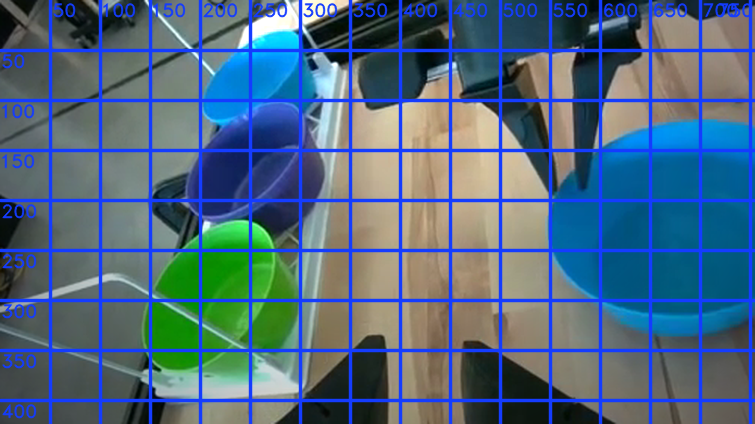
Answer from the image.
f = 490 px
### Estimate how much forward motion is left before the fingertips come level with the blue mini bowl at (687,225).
About 171 mm.

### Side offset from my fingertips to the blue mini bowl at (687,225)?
Right 161 mm.

